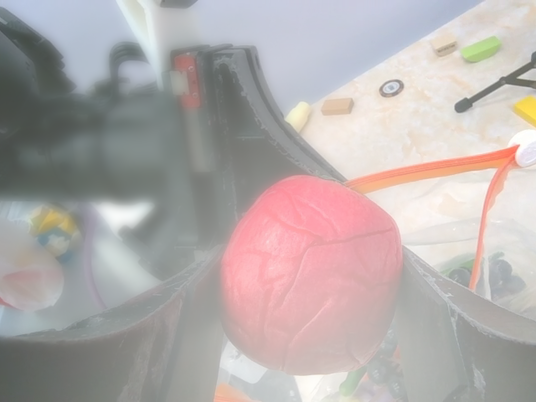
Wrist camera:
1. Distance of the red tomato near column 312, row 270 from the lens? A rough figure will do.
approx. 11 cm
